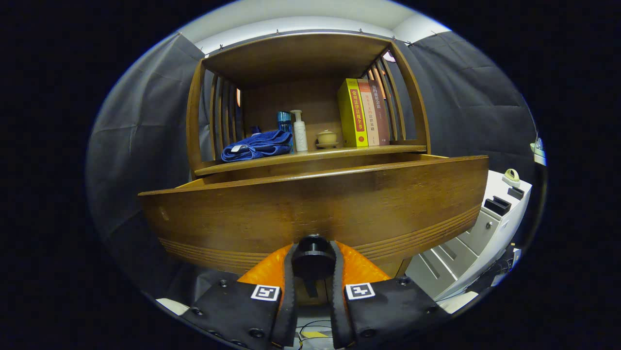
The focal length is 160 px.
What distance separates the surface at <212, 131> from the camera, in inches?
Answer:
14.5
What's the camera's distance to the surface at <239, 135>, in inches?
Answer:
22.2
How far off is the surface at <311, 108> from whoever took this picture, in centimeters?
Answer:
60.3
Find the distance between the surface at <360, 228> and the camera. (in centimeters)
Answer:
13.9
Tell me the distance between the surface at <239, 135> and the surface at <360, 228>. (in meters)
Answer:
0.606
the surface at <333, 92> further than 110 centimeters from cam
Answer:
No.
